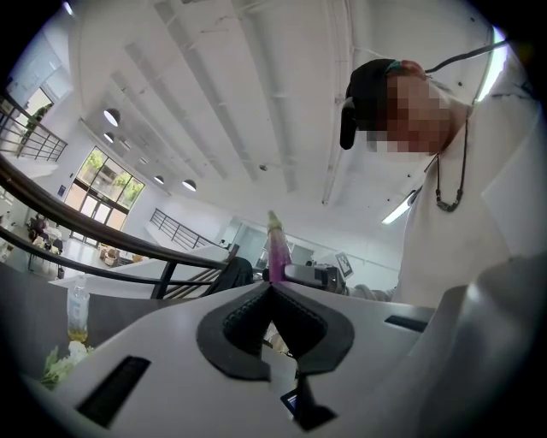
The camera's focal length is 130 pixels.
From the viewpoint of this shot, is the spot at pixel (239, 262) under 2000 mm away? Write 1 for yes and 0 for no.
1
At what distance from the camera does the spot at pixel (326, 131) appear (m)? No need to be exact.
2.00 m
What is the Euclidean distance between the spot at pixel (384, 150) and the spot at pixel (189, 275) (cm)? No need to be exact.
429 cm
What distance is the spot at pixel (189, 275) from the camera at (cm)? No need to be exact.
223 cm
